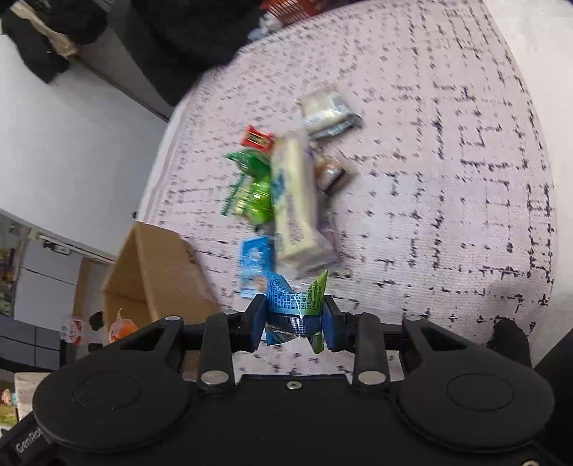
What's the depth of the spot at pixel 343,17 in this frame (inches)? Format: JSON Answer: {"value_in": 13.7}
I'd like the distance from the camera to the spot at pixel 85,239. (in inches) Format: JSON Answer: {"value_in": 41.0}
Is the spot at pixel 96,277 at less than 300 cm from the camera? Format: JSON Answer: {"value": true}
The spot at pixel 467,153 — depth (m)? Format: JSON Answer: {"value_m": 0.190}
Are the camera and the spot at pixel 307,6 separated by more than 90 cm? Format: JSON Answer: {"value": false}
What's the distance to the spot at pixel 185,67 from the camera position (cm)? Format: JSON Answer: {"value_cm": 50.0}
